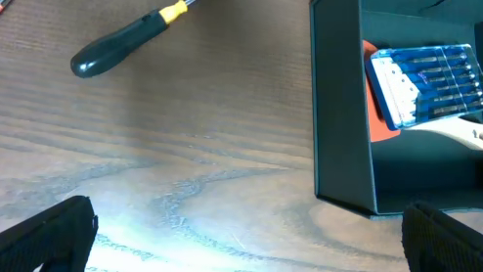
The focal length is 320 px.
In the wrist view, how should the gripper be shifted to sit in line with the screwdriver?
[A] right 4.3 inches / up 0.1 inches [B] left 4.3 inches / up 0.1 inches
[B] left 4.3 inches / up 0.1 inches

the depth at the screwdriver?
[A] 33.5 inches [B] 21.8 inches [C] 9.2 inches [D] 14.2 inches
[C] 9.2 inches

